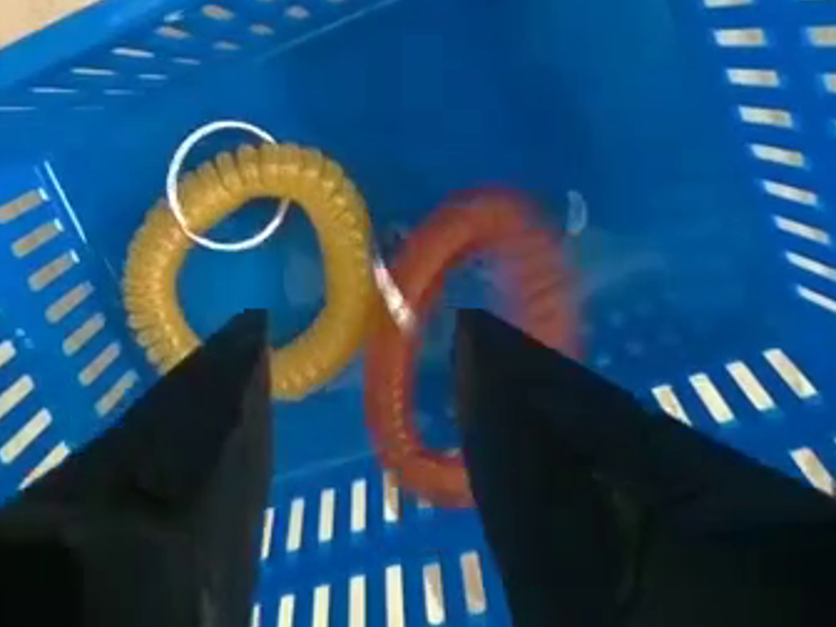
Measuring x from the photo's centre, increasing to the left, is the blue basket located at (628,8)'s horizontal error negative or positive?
negative
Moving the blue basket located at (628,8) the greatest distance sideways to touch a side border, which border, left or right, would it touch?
left
